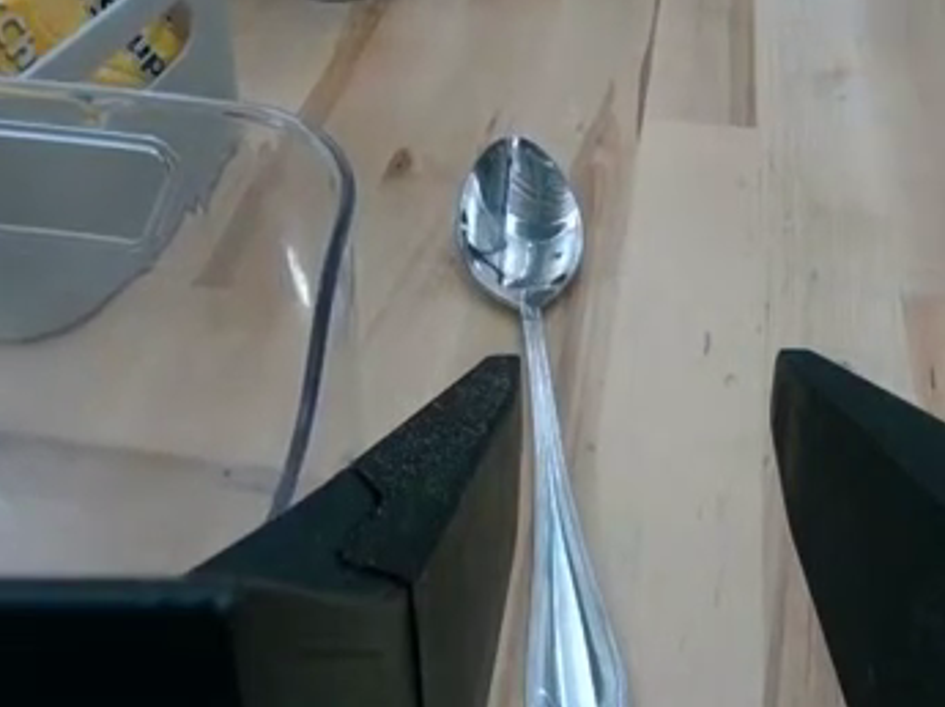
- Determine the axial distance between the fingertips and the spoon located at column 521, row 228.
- about 158 mm
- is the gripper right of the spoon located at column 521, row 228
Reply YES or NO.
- YES
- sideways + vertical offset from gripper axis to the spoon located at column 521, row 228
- left: 25 mm, down: 36 mm
